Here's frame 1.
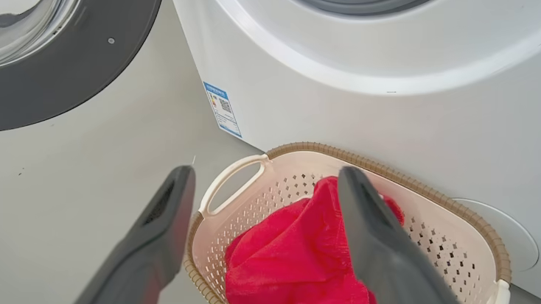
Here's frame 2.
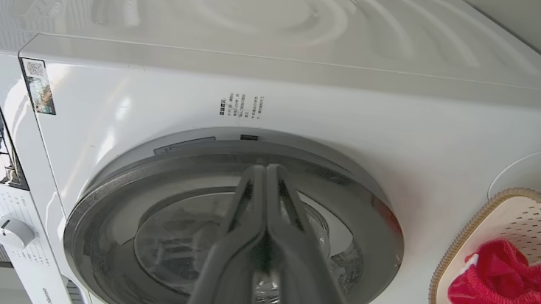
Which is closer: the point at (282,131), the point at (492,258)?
The point at (282,131).
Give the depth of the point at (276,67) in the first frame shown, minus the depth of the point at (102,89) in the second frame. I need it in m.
0.107 meters.
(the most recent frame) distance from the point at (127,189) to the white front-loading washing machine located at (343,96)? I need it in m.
Approximately 0.273 meters.
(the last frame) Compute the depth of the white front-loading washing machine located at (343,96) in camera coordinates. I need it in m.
Approximately 0.408 meters.
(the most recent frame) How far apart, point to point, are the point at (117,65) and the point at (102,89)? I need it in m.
Approximately 0.034 meters.
